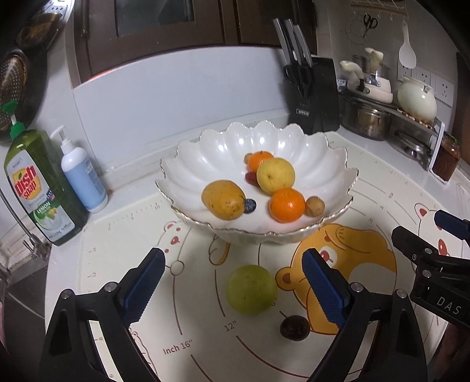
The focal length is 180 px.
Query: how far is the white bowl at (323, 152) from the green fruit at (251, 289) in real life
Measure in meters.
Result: approximately 0.253 m
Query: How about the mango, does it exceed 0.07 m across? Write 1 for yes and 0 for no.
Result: 0
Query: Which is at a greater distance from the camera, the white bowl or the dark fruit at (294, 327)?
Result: the white bowl
